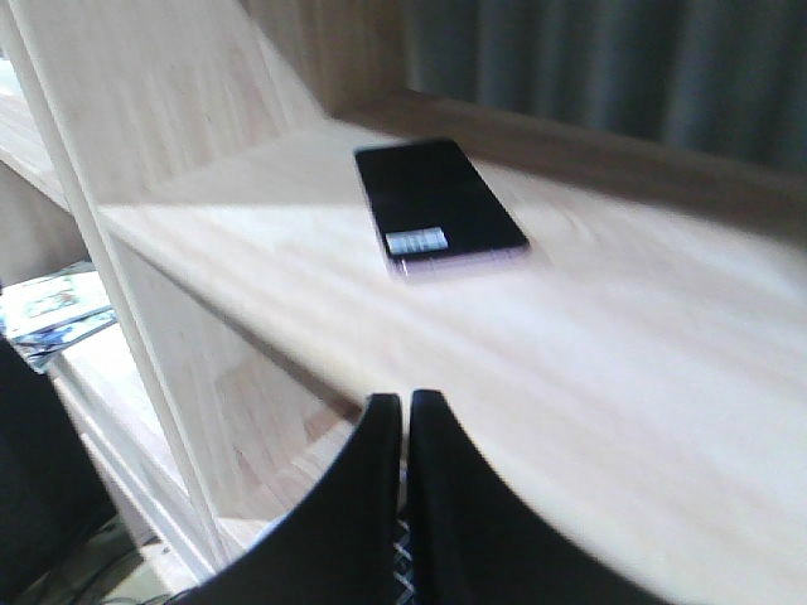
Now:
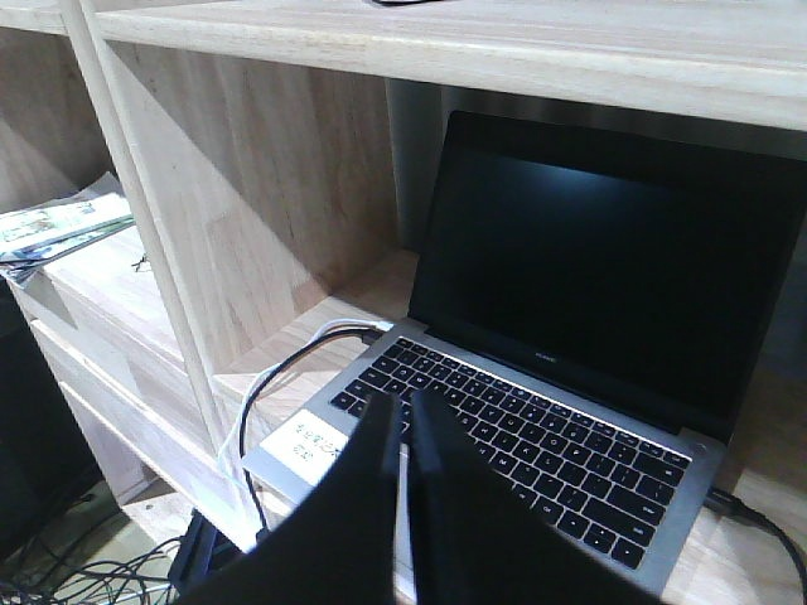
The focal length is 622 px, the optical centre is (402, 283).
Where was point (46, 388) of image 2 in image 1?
[70, 427]
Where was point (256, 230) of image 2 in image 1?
[268, 375]
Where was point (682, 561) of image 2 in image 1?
out of view
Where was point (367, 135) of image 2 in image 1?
hidden
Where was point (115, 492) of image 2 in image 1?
[133, 533]
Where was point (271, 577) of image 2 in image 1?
on the gripper
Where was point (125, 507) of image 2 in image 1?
[143, 549]
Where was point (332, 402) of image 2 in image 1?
hidden
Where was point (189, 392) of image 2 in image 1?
[196, 519]
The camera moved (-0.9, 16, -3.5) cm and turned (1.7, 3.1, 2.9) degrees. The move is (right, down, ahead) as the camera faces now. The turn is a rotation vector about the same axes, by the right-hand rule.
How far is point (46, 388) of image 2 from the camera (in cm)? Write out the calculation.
In image 1: (70, 427)
Lens distortion: small
Without the rotation = (70, 427) rotated by (-1.7, -3.1, -2.9) degrees = (31, 470)
Parallax in y = 470 - 388 = 82 px
Pixels from centre = 470 - 283 = 187 px
Depth = (focal length × move down - pixels from centre × move ahead) / parallax = (622 × 16 - 187 × (-3.5)) / 82 = (9952 - (-654.5)) / 82 = 10606.5 / 82 = 129.3 cm
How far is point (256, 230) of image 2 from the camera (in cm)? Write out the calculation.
In image 1: (268, 375)
Lens distortion: small
Without the rotation = (268, 375) rotated by (-1.7, -3.1, -2.9) degrees = (237, 403)
Parallax in y = 403 - 230 = 173 px
Pixels from centre = 403 - 283 = 120 px
Depth = (focal length × move down - pixels from centre × move ahead) / parallax = (622 × 16 - 120 × (-3.5)) / 173 = (9952 - (-420)) / 173 = 10372 / 173 = 60.0 cm
